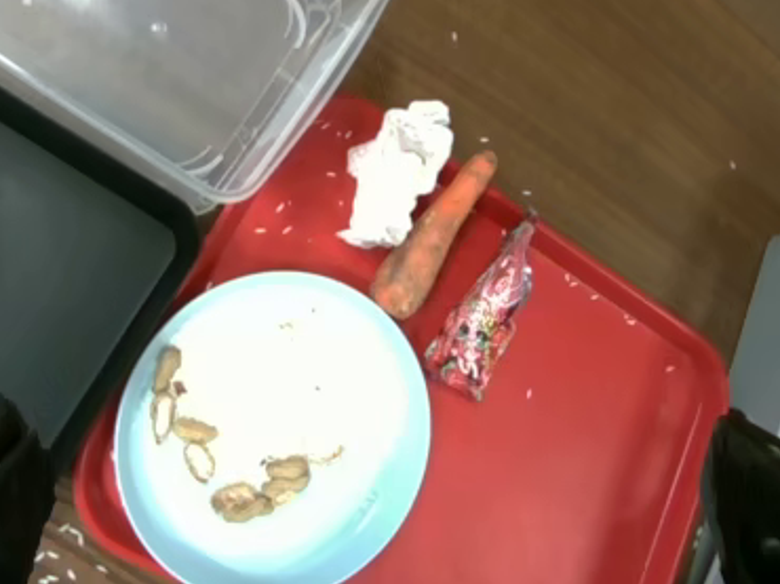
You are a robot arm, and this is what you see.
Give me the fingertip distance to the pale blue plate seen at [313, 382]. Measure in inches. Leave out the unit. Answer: 13.1
